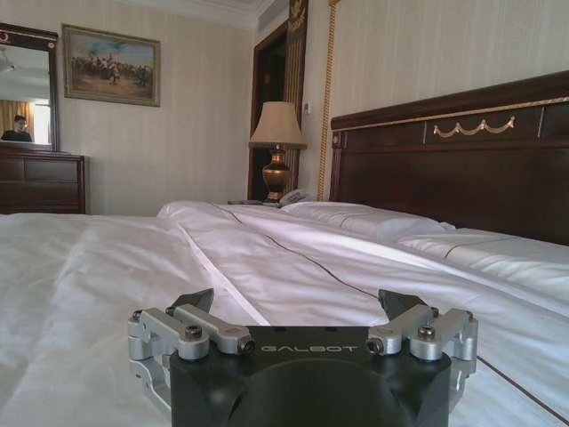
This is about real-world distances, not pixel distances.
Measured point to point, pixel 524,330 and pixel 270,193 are 2.2 meters apart.
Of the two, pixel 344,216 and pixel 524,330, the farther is pixel 344,216.
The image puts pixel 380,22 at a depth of 1.8 meters.
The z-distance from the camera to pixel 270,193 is 2.6 meters.
